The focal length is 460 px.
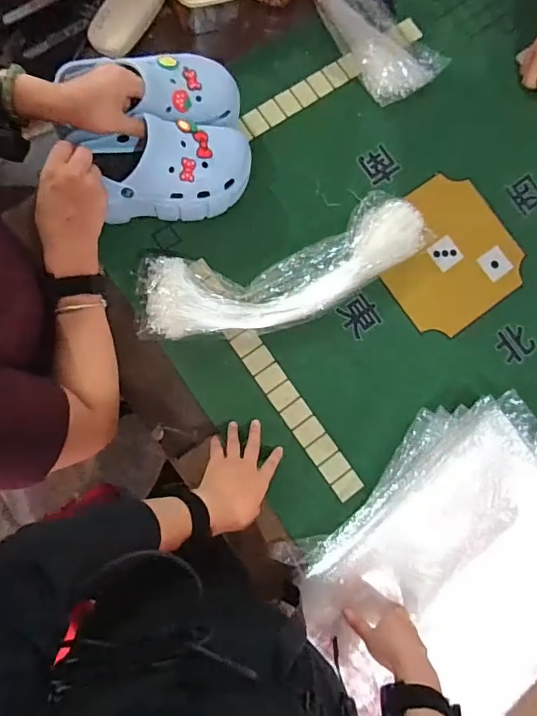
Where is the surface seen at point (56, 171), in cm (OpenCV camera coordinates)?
(-23.4, -20.6, 50.9)

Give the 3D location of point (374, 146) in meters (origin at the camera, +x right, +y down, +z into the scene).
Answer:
(0.162, -0.325, 0.705)

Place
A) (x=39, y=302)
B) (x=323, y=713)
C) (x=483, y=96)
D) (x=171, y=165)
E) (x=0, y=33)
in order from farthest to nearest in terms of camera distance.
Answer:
(x=483, y=96) > (x=0, y=33) > (x=171, y=165) > (x=39, y=302) > (x=323, y=713)

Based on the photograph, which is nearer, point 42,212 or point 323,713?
point 323,713

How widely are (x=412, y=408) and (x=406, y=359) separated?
73 millimetres

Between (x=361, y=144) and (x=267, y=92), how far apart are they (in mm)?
162

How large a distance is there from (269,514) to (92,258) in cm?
40.2

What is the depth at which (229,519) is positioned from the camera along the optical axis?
477mm

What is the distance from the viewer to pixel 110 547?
0.382 metres

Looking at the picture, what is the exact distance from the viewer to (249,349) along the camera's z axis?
2.121 feet

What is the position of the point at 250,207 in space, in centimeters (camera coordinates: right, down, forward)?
(-2.7, -22.3, 68.2)

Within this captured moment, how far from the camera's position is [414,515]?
2.010 feet

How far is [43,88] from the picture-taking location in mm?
514

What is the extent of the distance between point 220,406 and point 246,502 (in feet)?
0.540

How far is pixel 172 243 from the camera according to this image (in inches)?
26.11

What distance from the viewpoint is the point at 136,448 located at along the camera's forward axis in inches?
43.72

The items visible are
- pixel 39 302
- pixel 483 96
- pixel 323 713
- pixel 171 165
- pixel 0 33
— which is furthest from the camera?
pixel 483 96

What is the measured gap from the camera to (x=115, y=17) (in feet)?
2.108

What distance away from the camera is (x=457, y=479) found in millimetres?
617

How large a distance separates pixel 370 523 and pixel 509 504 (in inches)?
7.76

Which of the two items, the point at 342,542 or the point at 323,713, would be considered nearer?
the point at 323,713

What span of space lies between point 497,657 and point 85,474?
3.133 feet

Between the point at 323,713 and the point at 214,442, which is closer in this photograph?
the point at 323,713
